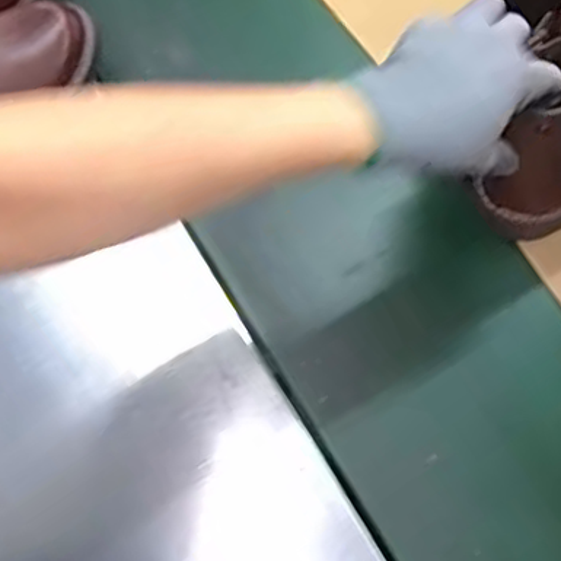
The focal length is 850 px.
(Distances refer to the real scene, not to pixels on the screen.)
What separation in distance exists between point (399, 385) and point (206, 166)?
27.1cm

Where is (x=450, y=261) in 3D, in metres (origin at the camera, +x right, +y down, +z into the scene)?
(0.124, -0.014, 0.604)

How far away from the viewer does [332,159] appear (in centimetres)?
40.4

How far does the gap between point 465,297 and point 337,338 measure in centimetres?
9.6

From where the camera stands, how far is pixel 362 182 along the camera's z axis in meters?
0.61

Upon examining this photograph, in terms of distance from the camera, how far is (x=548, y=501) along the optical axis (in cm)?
56.1

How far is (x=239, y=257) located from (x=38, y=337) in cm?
14.3

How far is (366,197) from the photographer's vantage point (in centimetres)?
61.0

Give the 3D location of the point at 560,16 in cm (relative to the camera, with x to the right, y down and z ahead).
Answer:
(17.2, -16.3, 49.8)

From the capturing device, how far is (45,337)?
597mm

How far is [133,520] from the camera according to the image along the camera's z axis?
56.6 centimetres

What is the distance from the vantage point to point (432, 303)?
0.60m

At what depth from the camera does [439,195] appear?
60.9cm

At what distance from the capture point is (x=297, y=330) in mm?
602

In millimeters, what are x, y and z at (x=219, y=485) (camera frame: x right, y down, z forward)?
(-37, 131, 564)

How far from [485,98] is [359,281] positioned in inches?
8.21

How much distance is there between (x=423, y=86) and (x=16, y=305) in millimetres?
328

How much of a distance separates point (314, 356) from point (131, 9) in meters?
0.34
